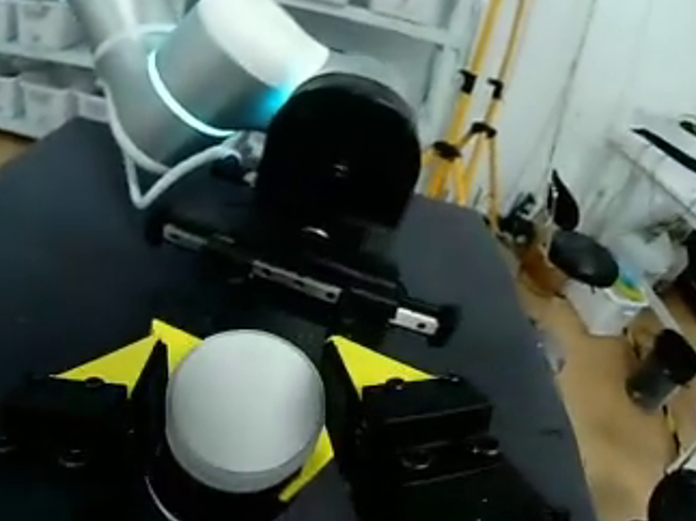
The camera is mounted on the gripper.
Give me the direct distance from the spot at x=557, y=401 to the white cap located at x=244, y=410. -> 1.3 feet.
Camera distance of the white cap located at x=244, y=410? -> 0.4 feet.
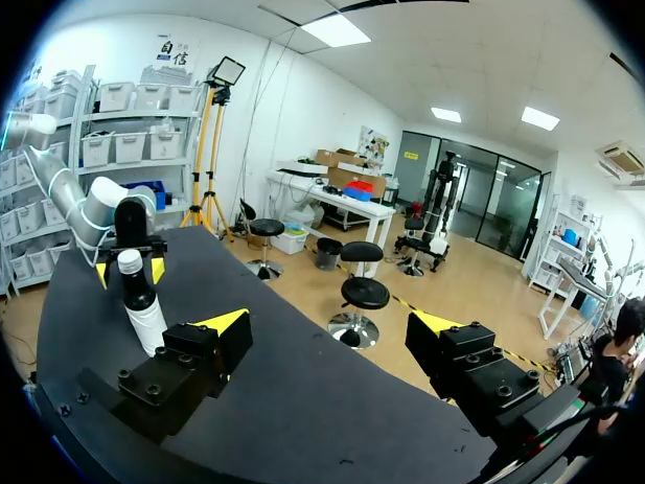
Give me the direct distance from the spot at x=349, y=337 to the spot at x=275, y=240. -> 4.8 feet.
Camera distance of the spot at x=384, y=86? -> 9.5 feet.
